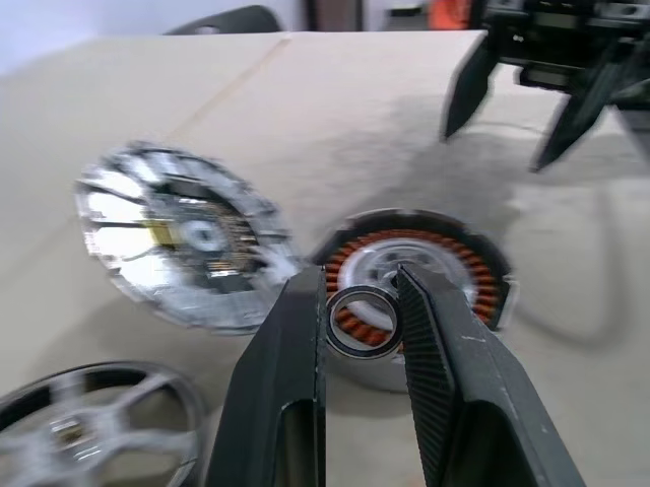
The depth of pixel (420, 228) is 21cm.
From where the picture was taken, pixel (560, 126) is about 19cm away.
The z-distance from the camera to pixel (129, 204) is 14cm.
The range from the camera to pixel (168, 377) is 16cm.
The scene depth at pixel (8, 397) is 15cm.
